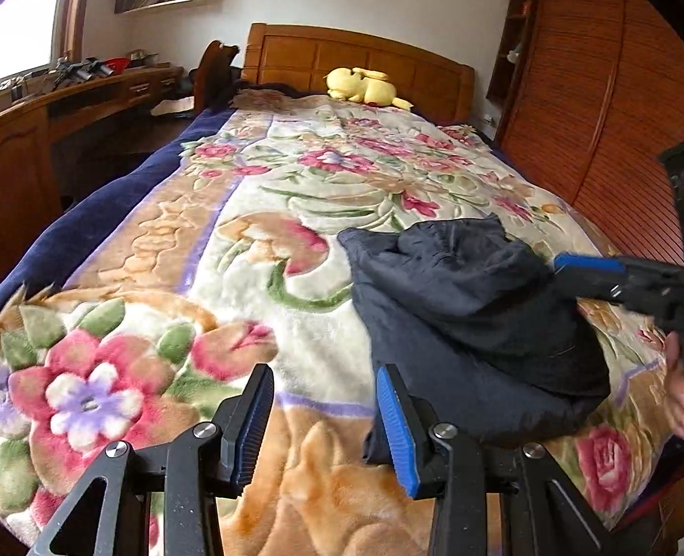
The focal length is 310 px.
For this image, determine the depth of the surface at (472,81). Answer: roughly 1561 mm
Give a pixel on a headboard, and its distance along the optical axis in millimeters. Answer: (358,57), 1455 mm
Range to the surface at (231,148)? Answer: roughly 720 mm
